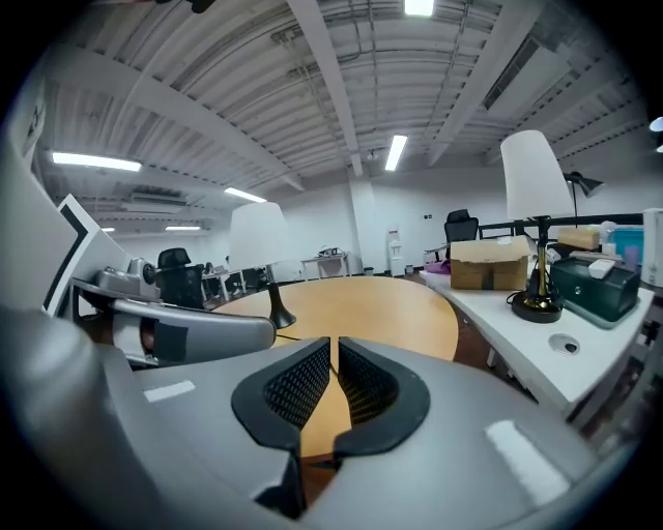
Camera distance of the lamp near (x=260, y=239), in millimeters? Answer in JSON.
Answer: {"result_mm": 363}
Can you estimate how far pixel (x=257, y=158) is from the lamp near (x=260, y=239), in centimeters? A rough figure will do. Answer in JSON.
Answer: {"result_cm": 284}
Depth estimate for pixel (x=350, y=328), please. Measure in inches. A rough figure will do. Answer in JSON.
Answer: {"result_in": 15}
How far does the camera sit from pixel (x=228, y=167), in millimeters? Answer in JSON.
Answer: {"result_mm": 2636}
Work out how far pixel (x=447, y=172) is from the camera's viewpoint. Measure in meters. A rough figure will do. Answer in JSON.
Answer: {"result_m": 3.24}
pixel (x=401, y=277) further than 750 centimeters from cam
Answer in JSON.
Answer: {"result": false}
